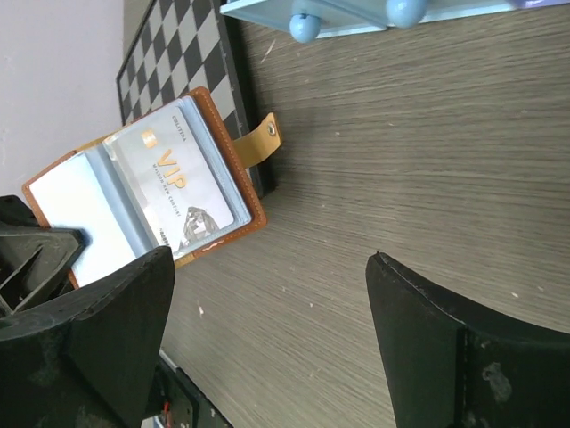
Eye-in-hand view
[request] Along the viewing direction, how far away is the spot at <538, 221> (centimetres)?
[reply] 17.8
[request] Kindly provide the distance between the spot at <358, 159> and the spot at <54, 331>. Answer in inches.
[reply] 8.5
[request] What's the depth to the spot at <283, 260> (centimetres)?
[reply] 32.6
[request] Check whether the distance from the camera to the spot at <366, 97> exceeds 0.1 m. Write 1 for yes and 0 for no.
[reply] 1
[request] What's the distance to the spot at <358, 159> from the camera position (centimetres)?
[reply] 25.8
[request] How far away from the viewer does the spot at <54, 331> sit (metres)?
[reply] 0.071
